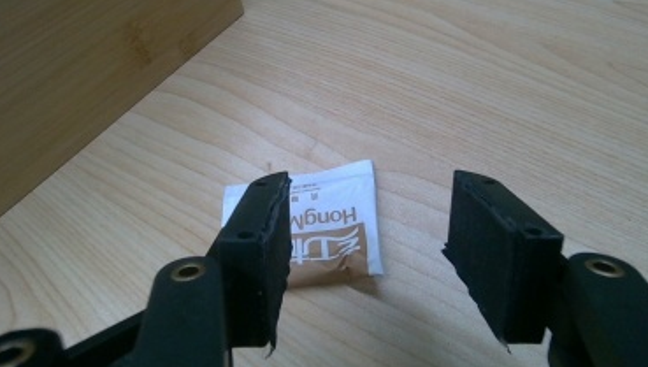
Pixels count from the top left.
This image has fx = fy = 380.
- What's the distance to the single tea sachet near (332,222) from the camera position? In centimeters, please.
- Approximately 14.1 centimeters.
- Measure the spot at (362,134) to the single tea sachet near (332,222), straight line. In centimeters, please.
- Approximately 5.0 centimeters.
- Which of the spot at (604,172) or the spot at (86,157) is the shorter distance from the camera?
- The spot at (604,172).
